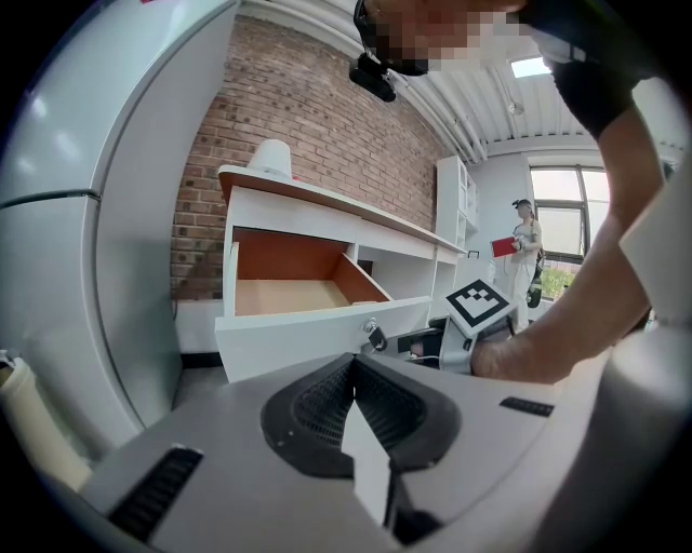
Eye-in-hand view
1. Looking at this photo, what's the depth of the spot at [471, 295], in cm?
approx. 15 centimeters
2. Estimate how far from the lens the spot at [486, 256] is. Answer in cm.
approx. 191 centimeters
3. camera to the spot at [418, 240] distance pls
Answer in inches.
approx. 25 inches
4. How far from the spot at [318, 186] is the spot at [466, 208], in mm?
approx. 1677 millimeters
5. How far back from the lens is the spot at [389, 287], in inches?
approx. 38 inches
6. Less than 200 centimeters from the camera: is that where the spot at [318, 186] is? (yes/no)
yes
